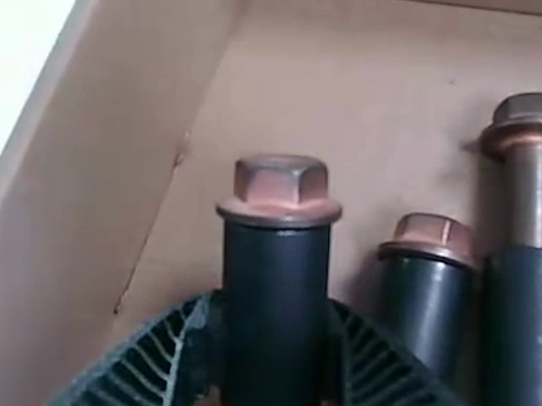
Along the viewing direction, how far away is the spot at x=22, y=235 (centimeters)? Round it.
Approximately 13 cm.
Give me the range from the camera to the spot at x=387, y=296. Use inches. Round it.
5 in.
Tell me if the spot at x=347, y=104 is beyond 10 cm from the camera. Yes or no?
Yes.
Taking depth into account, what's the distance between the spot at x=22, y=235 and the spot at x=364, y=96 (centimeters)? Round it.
About 8 cm apart.
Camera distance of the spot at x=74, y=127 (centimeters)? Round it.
Close to 13 cm.
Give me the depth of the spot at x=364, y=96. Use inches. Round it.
It's about 6 in away.
